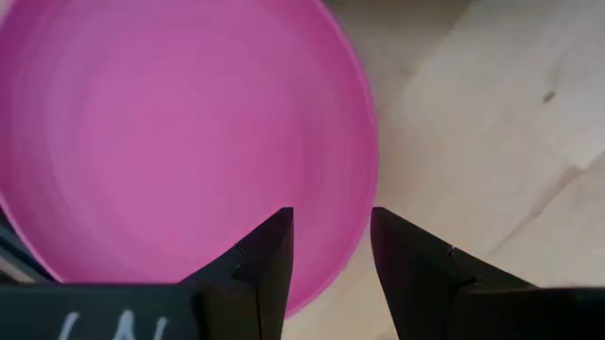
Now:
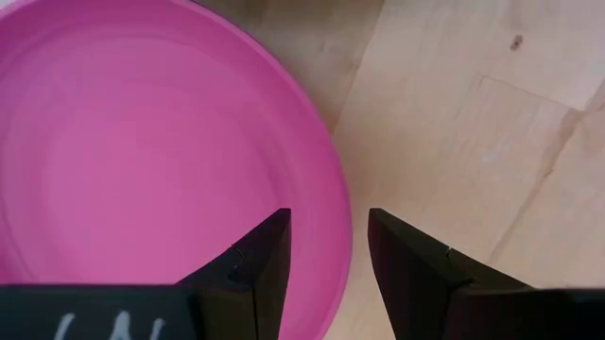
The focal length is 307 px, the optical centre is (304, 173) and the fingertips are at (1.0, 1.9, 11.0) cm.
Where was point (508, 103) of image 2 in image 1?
[525, 145]
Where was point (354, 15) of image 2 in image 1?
[424, 26]
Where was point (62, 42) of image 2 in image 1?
out of view
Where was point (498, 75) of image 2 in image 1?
[525, 120]
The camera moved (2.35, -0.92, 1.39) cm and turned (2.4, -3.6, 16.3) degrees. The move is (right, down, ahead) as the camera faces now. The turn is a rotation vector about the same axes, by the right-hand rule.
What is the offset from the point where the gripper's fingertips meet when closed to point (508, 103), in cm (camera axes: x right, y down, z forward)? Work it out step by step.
Same point in image 1: (525, 145)
Lens distortion: small
Corrected for the turn = (525, 145) rotated by (-2.4, 3.6, -16.3) degrees = (538, 91)
Parallax in x = 538 − 508 = 30 px
Pixels from centre = 538 − 304 = 234 px
Depth = (focal length × move right − pixels from centre × move ahead) / parallax = (307 × 2.35 − 234 × 1.39) / 30 = (721.45 − 325.26) / 30 = 396.19 / 30 = 13.2 cm
Right of the camera = (x − centre x) × depth / focal length = (508 − 304) × 13.2 / 307 = 8.8 cm
Down from the camera = (y − centre y) × depth / focal length = (103 − 173) × 13.2 / 307 = -3.0 cm
Offset = (right, down, depth) − fingertips = (8.8, -3.0, 13.2) − (1.0, 1.9, 11.0) = (7.8, -4.9, 2.2) cm
Between the fingers? no
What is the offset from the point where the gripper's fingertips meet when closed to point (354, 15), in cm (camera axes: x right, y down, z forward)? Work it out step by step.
Same point in image 1: (424, 26)
Lens distortion: small
Corrected for the turn = (424, 26) rotated by (-2.4, 3.6, -16.3) degrees = (399, 8)
Parallax in x = 399 − 354 = 45 px
Pixels from centre = 399 − 304 = 95 px
Depth = (focal length × move right − pixels from centre × move ahead) / parallax = (307 × 2.35 − 95 × 1.39) / 45 = (721.45 − 132.05) / 45 = 589.4 / 45 = 13.1 cm
Right of the camera = (x − centre x) × depth / focal length = (354 − 304) × 13.1 / 307 = 2.1 cm
Down from the camera = (y − centre y) × depth / focal length = (15 − 173) × 13.1 / 307 = -6.7 cm
Offset = (right, down, depth) − fingertips = (2.1, -6.7, 13.1) − (1.0, 1.9, 11.0) = (1.1, -8.6, 2.1) cm
Between the fingers? no
